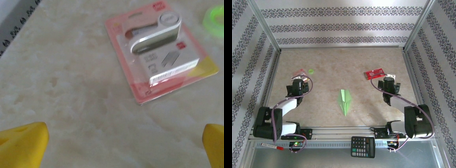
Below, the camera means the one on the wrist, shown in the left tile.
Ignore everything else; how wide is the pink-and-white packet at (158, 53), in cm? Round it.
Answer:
About 10 centimeters.
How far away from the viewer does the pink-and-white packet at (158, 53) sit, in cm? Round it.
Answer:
About 17 centimeters.
